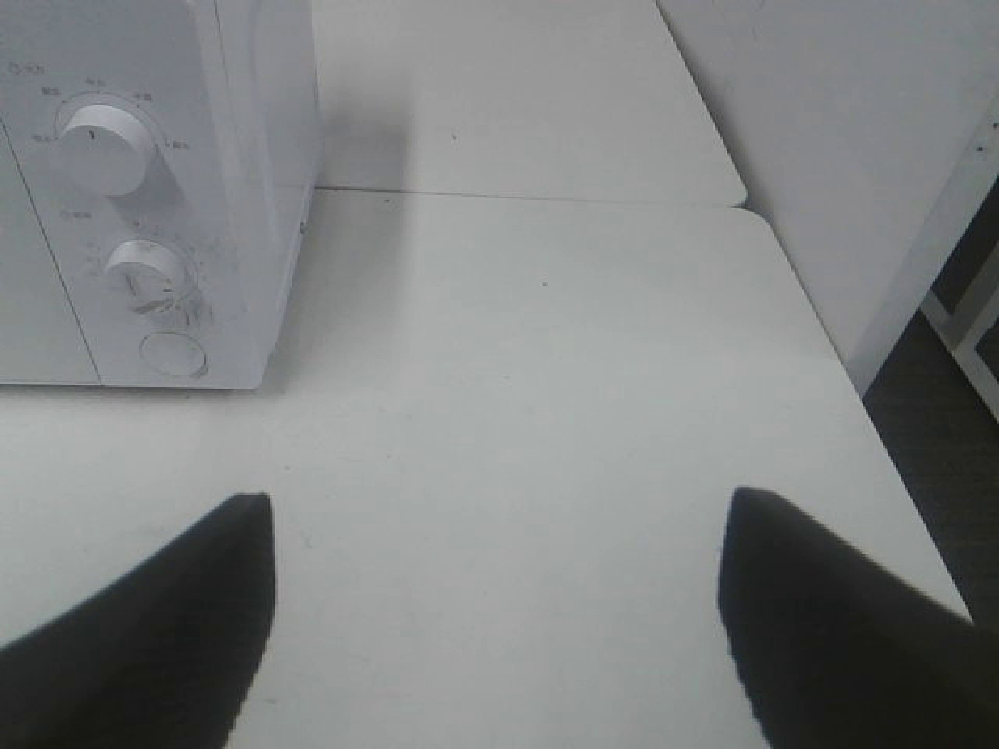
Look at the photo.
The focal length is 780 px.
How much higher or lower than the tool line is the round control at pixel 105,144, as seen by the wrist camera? 3.1 cm up
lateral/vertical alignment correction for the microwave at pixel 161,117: 14.8 cm to the left, 4.1 cm up
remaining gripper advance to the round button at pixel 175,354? approx. 33.0 cm
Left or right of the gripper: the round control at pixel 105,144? left
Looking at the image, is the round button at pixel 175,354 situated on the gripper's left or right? left
